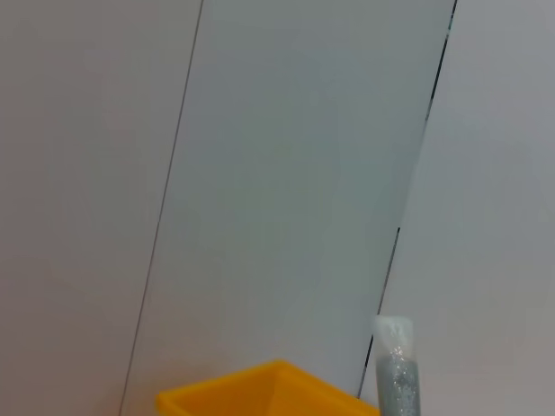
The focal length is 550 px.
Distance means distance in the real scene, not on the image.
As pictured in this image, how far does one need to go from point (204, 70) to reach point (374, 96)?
25.3 centimetres

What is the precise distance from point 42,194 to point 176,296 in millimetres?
140

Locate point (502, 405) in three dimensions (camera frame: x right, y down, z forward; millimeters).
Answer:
(260, 230, 645)

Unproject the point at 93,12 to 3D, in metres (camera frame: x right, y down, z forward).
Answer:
(-0.103, -0.110, 0.308)

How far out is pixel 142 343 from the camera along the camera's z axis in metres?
0.395

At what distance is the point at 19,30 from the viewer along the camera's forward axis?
0.915ft

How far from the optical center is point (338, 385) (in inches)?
26.82

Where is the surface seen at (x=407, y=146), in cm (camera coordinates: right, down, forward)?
(15.8, -7.5, 67.6)

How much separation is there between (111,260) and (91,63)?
0.124m

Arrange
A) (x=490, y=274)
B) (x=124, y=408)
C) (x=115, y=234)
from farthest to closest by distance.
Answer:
(x=490, y=274)
(x=124, y=408)
(x=115, y=234)

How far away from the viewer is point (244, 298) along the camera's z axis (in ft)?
1.575

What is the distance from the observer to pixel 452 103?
681 mm

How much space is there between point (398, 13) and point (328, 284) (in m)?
0.297

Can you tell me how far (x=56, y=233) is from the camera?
0.320m

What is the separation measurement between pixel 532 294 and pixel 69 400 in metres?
0.504

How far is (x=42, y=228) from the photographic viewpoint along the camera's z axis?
31.3 centimetres

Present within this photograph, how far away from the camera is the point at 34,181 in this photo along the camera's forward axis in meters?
0.303

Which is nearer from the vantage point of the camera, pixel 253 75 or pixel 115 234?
pixel 115 234

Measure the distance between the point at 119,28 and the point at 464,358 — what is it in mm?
550

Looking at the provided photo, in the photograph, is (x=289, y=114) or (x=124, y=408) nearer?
(x=124, y=408)

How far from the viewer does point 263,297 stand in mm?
503

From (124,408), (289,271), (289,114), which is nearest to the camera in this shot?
(124,408)
